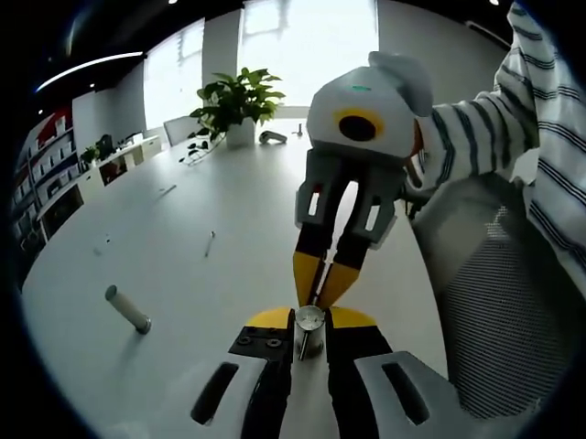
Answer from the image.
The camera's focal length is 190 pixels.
distance camera point x=170, y=97
Measure in metres.
Judging by eye, point x=170, y=97 is 2.246 meters from the camera.
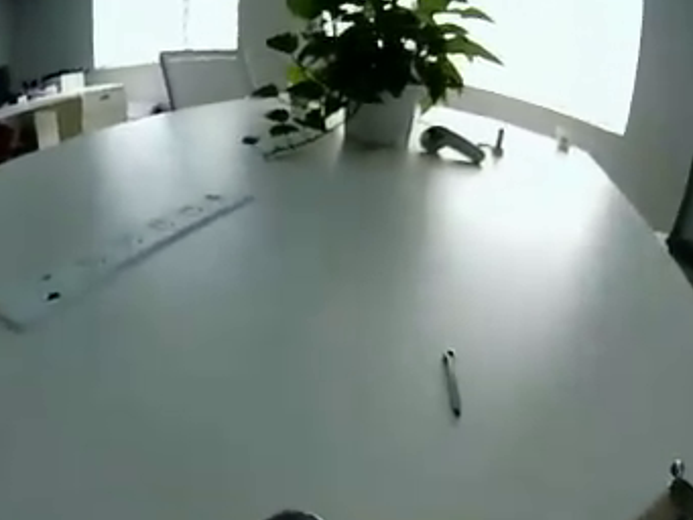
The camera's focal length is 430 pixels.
distance camera the potted plant at pixel x=385, y=37
Measure in metres.
Judging by eye, the potted plant at pixel x=385, y=37 is 0.706 meters from the camera.
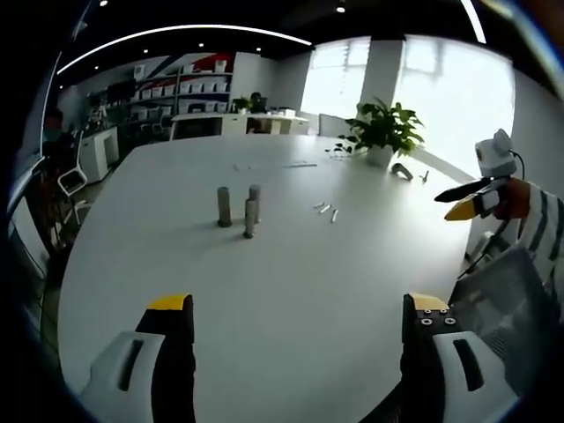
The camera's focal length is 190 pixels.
distance camera point x=398, y=243
Measure in metres.
Judging by eye, point x=398, y=243 is 0.335 meters from the camera.
